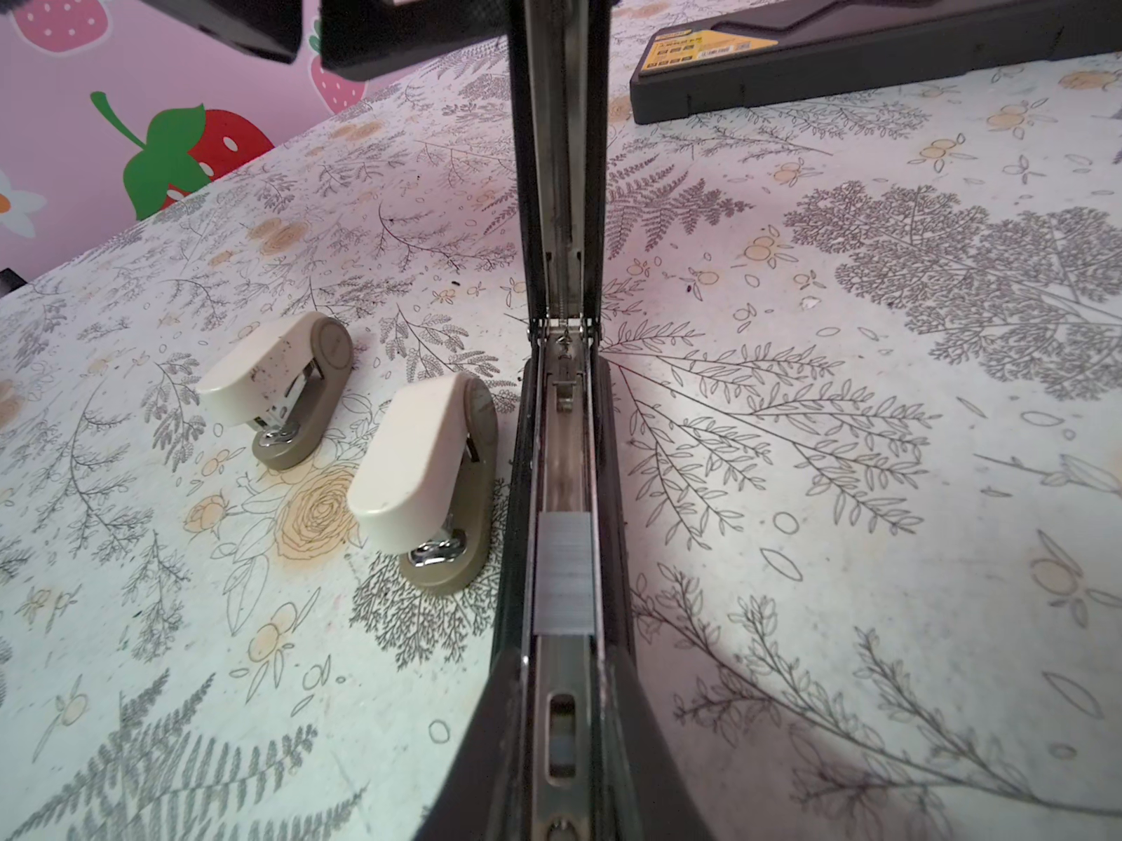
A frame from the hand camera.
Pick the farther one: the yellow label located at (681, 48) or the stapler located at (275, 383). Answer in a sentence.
Of the yellow label located at (681, 48) and the stapler located at (275, 383), the one sitting further away is the yellow label.

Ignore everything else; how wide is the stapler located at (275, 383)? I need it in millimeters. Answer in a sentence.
The span of the stapler located at (275, 383) from edge to edge is 60 millimeters.

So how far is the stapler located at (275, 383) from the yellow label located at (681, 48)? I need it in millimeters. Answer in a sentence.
The actual distance between the stapler located at (275, 383) and the yellow label located at (681, 48) is close to 307 millimeters.

